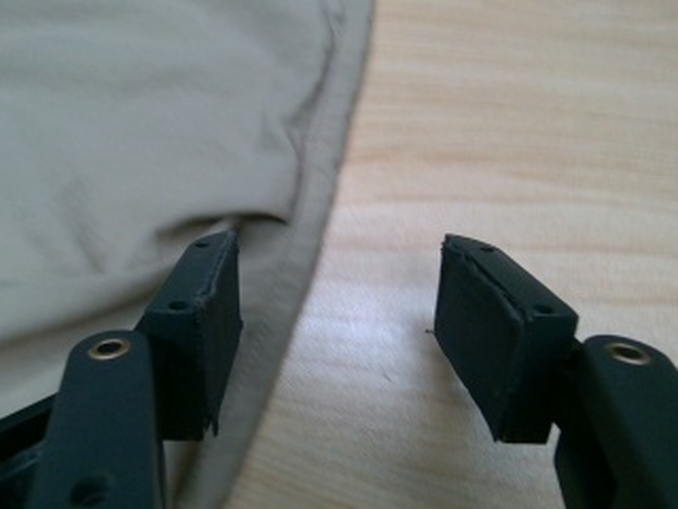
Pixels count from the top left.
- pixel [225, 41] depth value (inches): 6.9
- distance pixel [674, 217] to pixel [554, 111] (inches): 1.9
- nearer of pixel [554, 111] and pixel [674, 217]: pixel [674, 217]
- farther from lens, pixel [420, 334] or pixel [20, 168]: pixel [20, 168]
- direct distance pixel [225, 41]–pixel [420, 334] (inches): 5.3
